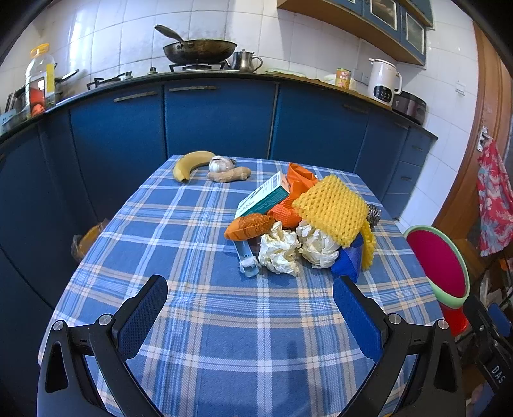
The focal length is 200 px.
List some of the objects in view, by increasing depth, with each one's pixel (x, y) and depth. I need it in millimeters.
1. crumpled white paper: [278, 247], 211 mm
2. yellow foam net: [329, 206], 228 mm
3. crumpled white paper: [317, 247], 238 mm
4. teal and white box: [275, 190], 256 mm
5. orange plastic packaging: [300, 179], 265 mm
6. yellow banana: [182, 169], 384 mm
7. ginger root: [242, 173], 408 mm
8. garlic bulb: [218, 164], 413 mm
9. white electric kettle: [381, 85], 717 mm

